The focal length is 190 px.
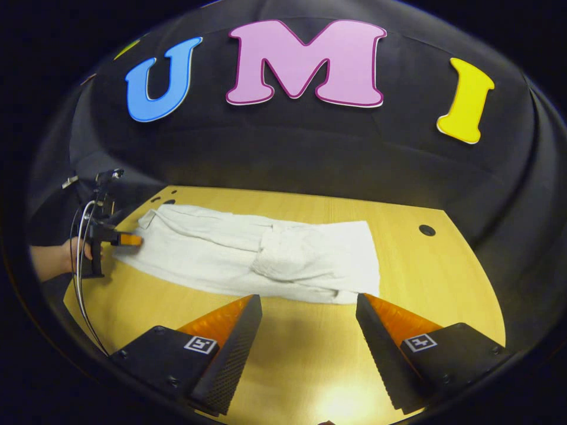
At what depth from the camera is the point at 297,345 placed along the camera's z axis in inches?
8.94

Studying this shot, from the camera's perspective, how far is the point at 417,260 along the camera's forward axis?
0.350 meters

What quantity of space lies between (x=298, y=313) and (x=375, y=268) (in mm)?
175

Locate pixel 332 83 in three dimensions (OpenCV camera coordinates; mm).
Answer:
(98, -332, 322)

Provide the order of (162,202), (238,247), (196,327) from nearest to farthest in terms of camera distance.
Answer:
1. (196,327)
2. (238,247)
3. (162,202)

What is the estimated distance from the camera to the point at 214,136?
502mm

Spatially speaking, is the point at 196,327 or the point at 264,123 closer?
the point at 196,327

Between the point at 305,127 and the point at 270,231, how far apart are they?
30.2 centimetres

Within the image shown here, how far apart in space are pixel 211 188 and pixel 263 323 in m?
0.593

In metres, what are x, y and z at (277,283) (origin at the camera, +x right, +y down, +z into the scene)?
(-0.013, 0.147, 0.328)

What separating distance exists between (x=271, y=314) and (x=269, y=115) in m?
0.498

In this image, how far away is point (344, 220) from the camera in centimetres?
50.1

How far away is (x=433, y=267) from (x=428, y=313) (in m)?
0.140

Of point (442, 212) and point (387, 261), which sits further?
point (442, 212)

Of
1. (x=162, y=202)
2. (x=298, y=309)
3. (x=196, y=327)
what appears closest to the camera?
(x=196, y=327)

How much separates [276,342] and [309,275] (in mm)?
146

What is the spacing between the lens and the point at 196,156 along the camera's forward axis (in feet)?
1.894

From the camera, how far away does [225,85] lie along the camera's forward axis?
365 millimetres

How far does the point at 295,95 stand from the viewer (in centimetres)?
36.5

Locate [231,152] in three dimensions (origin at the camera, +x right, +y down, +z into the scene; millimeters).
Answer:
(-164, -206, 539)

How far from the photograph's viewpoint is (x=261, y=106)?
40.5 cm

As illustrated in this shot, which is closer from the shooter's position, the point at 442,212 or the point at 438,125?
the point at 438,125

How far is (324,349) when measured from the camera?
0.215m
